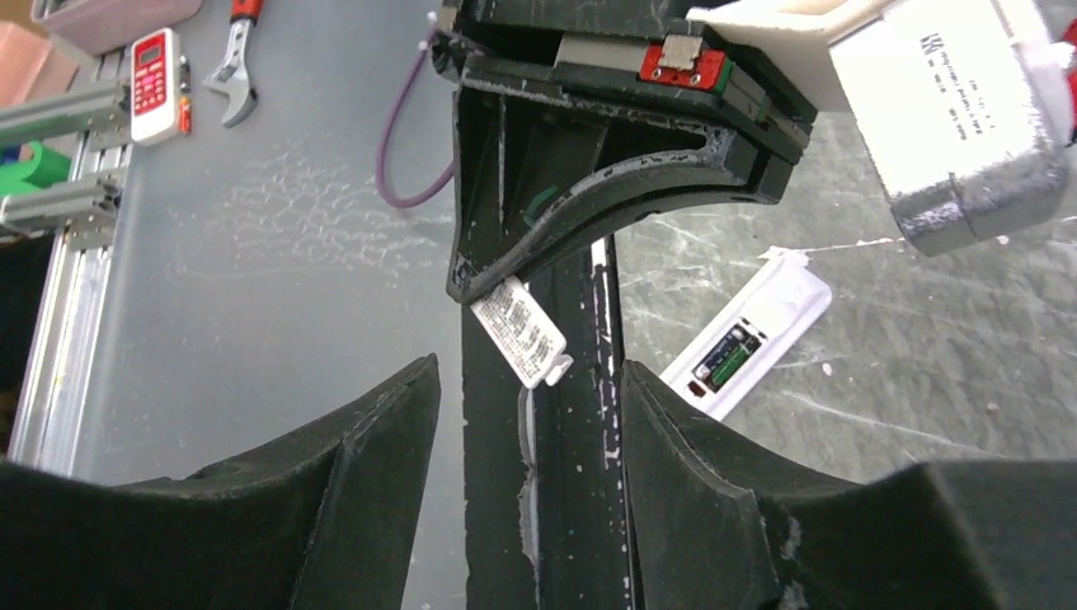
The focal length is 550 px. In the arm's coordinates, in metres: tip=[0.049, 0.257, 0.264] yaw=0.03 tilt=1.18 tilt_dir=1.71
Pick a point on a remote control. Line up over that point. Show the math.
Remote control: pixel (761, 328)
Where the gripper would land: (636, 431)
Offset right in the image ~ 0.087 m
Offset up in the image ~ 0.062 m
Image right, in the arm's axes = (cos(yaw), sin(yaw)) = (cos(0.03), sin(0.03)) = (1.000, 0.030)
Image up, in the arm's axes = (-sin(yaw), cos(yaw)) = (-0.030, 1.000)
Move = offset right * image right + offset up * image up = 0.087 * (1.000, 0.030) + 0.062 * (-0.030, 1.000) = (0.085, 0.065) m
Goal = tip + move = (0.049, 0.257) + (0.085, 0.065) = (0.134, 0.322) m
Length of the move = sqrt(0.085**2 + 0.065**2) = 0.107 m
Already lined up (within 0.02 m)? 0.107 >= 0.02, so no
